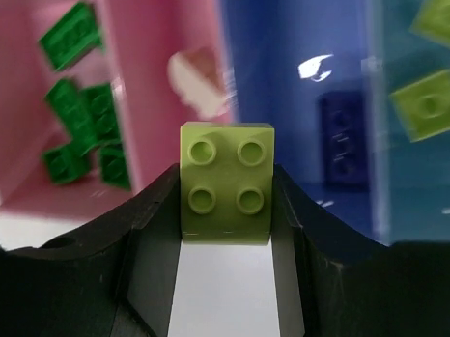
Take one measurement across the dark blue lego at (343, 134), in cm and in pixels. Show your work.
Real size ≈ 6.6 cm
Edge pixels: (340, 91), (347, 190)
Apparent size = sqrt((347 - 340)^2 + (190 - 91)^2) = 99 px
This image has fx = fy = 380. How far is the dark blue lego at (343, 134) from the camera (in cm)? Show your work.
Distance from the camera = focal length * real size / apparent size = 380 * 6.6 / 99 = 25.3 cm
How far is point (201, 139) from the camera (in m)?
0.124
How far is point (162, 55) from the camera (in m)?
0.262
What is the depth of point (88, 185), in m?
0.333
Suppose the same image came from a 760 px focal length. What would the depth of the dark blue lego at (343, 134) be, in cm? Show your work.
Distance from the camera = focal length * real size / apparent size = 760 * 6.6 / 99 = 50.7 cm
